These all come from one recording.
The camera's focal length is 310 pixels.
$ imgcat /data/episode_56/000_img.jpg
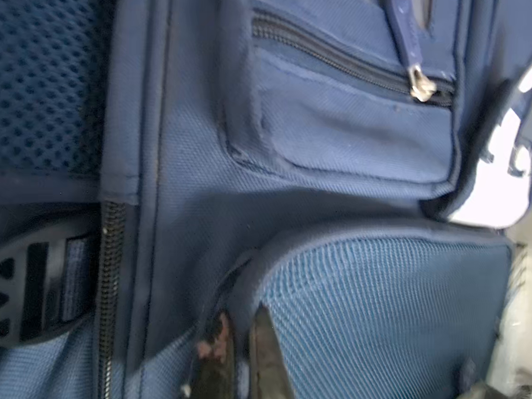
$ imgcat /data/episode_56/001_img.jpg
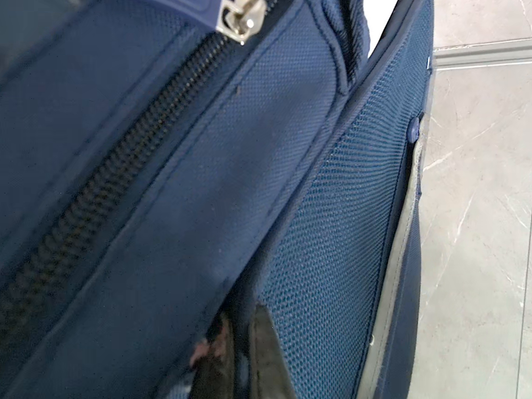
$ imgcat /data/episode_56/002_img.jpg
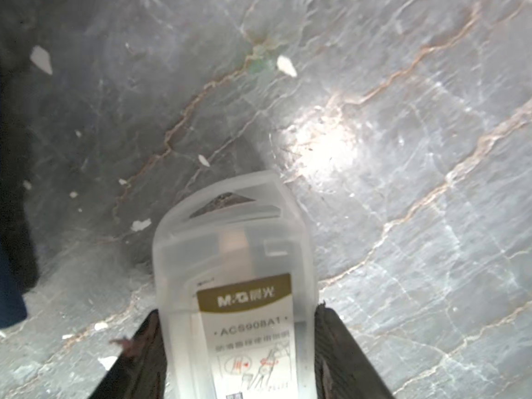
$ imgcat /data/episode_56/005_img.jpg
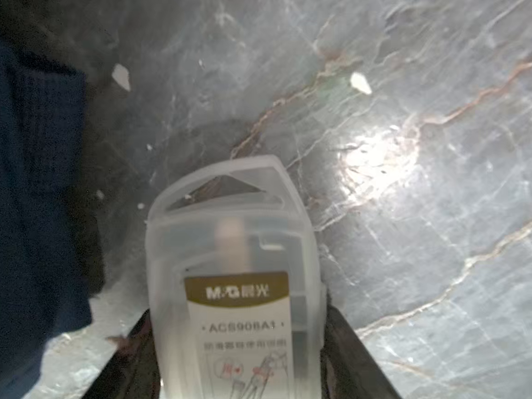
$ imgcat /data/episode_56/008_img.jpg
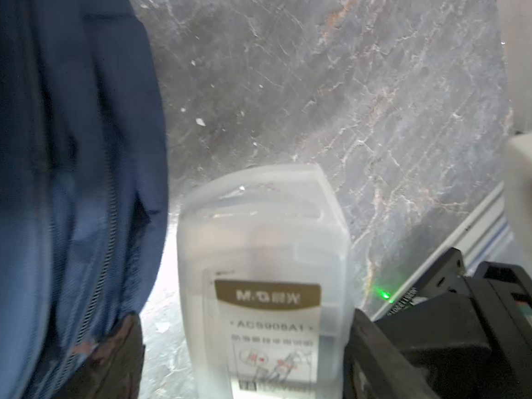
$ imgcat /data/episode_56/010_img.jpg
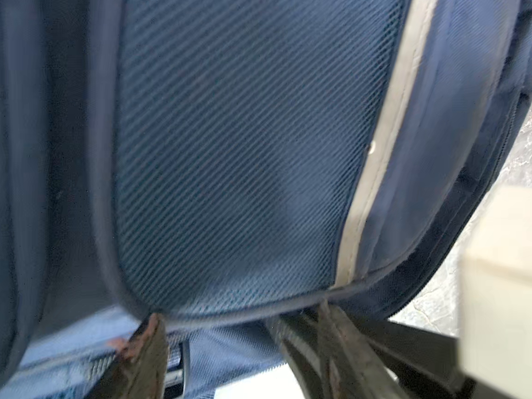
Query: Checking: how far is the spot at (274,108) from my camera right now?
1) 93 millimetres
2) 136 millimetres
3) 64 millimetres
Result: 1
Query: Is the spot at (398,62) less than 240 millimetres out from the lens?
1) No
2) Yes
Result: 2
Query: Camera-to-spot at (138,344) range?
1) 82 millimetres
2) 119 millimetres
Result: 1
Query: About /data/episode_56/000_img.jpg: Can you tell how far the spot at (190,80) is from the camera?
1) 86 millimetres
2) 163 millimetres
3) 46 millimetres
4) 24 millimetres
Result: 1
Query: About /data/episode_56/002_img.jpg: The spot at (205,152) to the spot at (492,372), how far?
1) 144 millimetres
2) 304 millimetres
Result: 1
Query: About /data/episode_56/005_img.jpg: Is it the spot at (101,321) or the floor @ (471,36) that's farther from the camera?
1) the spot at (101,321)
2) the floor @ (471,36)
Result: 1
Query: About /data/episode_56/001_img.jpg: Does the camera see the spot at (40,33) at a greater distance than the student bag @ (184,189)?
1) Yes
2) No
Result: 2
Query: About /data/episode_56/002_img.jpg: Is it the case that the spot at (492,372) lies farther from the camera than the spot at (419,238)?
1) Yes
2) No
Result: 1
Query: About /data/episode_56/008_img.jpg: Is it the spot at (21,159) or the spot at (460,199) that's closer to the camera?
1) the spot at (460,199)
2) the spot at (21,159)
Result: 2
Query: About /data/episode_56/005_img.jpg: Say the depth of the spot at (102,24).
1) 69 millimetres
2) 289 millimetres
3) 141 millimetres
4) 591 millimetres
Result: 1
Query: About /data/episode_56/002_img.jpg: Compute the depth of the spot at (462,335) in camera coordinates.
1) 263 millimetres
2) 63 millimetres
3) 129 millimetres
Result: 3
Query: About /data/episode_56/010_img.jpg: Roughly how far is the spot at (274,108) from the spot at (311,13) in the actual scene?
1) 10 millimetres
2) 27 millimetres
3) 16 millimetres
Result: 2
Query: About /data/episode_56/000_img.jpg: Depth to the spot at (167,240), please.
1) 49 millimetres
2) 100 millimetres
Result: 2
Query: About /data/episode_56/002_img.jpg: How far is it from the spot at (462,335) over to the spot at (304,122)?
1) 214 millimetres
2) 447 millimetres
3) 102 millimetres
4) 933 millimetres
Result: 3
